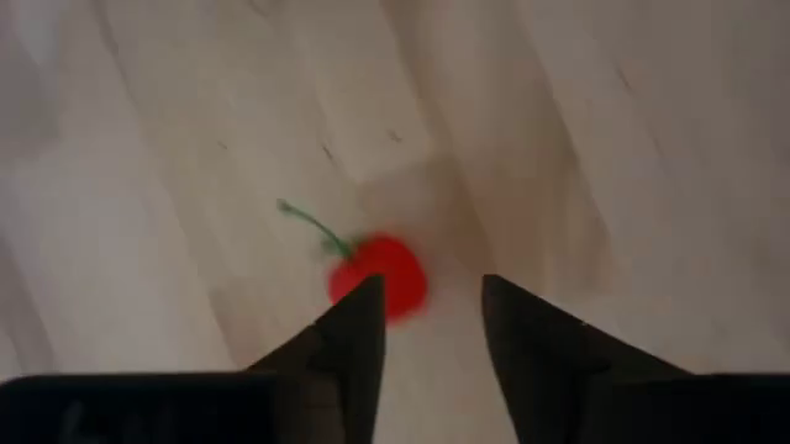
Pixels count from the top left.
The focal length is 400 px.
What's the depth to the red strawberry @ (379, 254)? 18.0 cm.
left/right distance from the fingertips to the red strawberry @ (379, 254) 1.9 cm left.
